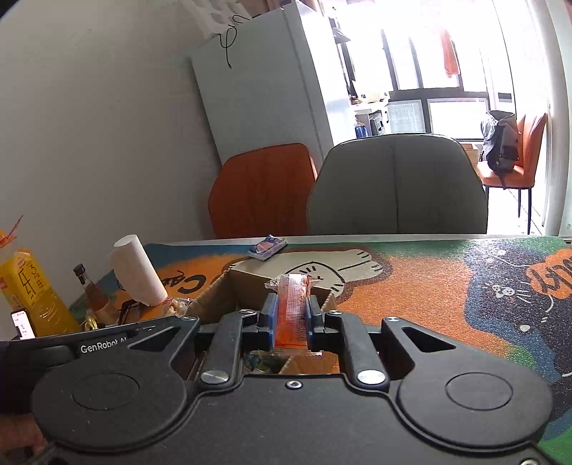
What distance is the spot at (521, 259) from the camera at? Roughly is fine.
Roughly 34 centimeters
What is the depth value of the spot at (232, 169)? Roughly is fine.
Roughly 103 centimeters
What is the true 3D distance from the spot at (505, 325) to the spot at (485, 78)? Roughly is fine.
Roughly 320 centimeters
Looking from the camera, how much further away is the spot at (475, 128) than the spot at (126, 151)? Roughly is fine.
Roughly 163 centimeters
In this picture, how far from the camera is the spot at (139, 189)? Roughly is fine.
Roughly 84 centimeters
